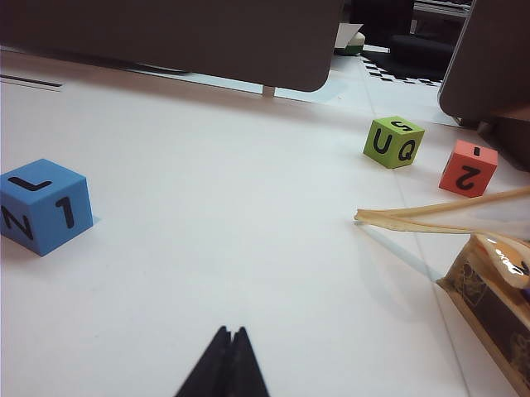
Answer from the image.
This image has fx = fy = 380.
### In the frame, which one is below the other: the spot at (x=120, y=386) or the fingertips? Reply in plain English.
The spot at (x=120, y=386) appears below the fingertips in the frame.

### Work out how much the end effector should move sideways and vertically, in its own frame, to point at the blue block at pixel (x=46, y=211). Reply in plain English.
Aligning the claw with the blue block at pixel (x=46, y=211) in gripper coordinates takes 6.4 inches left and 3.0 inches down.

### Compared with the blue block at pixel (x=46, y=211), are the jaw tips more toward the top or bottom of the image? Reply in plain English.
The jaw tips are closer to the bottom edge than the blue block at pixel (x=46, y=211).

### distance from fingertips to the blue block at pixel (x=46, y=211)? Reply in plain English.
The straight-line distance between the gripper tips and the blue block at pixel (x=46, y=211) is 9.8 inches.

